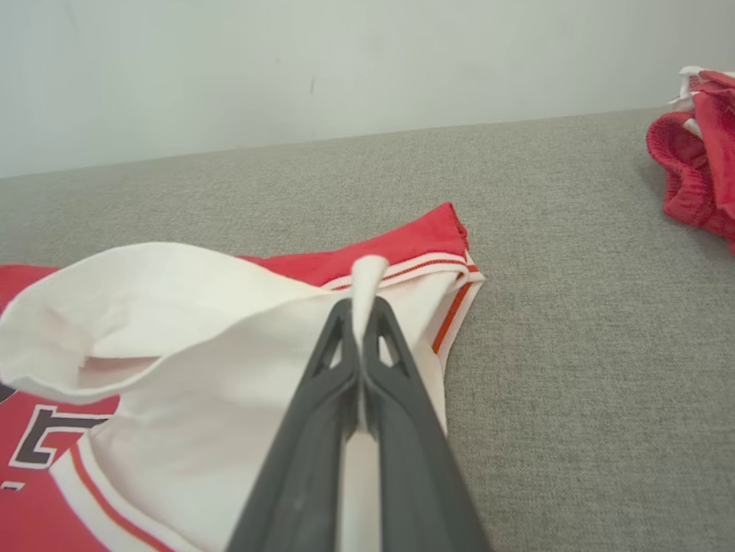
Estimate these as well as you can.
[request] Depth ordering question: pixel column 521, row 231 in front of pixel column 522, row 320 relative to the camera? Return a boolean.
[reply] False
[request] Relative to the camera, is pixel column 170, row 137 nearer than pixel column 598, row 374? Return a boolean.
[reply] False
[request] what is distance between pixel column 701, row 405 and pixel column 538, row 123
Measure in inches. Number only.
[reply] 10.4
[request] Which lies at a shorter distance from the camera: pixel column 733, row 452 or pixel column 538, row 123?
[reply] pixel column 733, row 452
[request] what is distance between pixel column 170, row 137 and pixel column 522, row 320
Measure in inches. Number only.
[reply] 22.1
